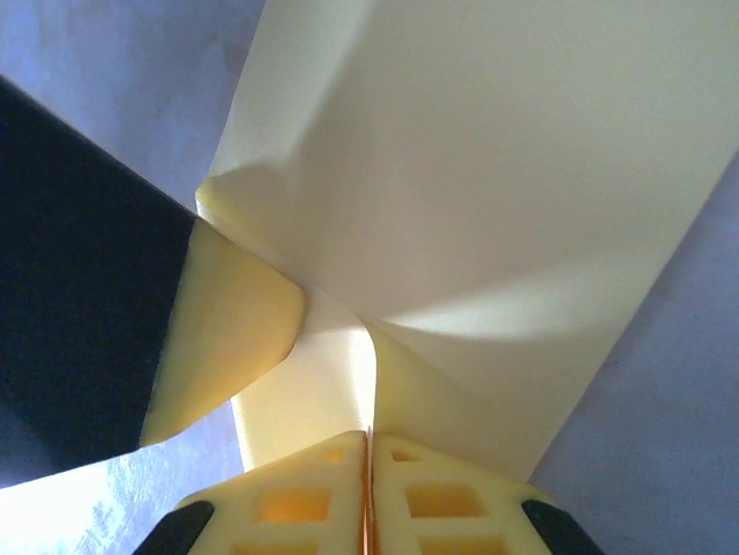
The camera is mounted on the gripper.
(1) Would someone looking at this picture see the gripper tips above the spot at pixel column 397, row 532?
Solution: yes
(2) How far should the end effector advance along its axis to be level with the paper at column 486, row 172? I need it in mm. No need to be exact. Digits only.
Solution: 14
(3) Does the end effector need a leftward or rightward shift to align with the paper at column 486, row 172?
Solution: right
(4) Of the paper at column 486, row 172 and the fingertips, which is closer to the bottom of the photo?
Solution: the fingertips
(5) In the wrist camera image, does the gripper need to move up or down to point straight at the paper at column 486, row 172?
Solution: up
